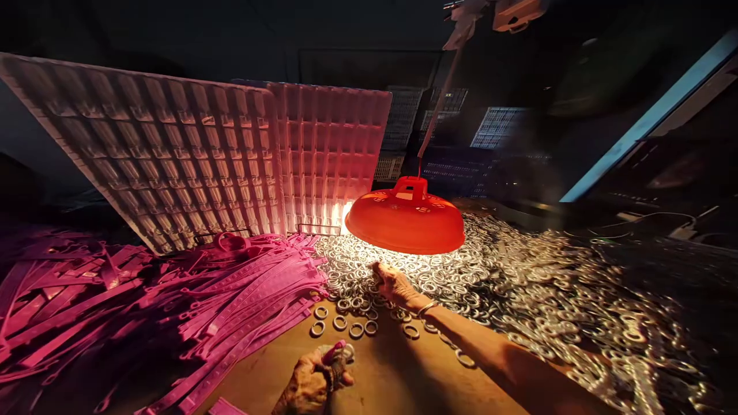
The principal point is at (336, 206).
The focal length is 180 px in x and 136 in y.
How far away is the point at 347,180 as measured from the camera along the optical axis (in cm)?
54.4

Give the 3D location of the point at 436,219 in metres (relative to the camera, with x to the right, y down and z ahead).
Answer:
(0.205, 0.034, 0.366)

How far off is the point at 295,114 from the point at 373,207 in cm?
35.1

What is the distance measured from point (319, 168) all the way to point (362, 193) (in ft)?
0.553

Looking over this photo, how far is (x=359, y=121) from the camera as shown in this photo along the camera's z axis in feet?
1.512

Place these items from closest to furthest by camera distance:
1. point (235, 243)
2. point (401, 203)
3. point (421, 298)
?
point (401, 203)
point (421, 298)
point (235, 243)

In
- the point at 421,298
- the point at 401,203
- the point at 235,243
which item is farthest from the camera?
the point at 235,243

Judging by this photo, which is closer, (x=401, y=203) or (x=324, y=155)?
(x=401, y=203)

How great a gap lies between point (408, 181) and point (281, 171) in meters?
0.337

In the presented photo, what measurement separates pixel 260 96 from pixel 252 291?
55.4cm

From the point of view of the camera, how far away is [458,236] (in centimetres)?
39.0

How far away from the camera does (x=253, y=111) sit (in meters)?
0.392

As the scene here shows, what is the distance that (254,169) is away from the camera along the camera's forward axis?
0.472 metres

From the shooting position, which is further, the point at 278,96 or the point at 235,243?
the point at 235,243

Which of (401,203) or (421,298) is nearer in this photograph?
(401,203)

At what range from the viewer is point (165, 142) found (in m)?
0.362

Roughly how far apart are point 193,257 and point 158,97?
1.761 feet

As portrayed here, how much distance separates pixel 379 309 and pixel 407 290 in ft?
0.303

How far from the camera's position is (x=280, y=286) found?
417 mm

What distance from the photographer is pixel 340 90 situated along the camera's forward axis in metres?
0.415

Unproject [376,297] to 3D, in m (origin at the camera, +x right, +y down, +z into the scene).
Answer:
(0.100, 0.298, 0.443)

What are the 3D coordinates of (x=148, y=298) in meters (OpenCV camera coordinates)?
(-0.387, 0.253, 0.370)

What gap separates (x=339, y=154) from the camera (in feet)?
1.633
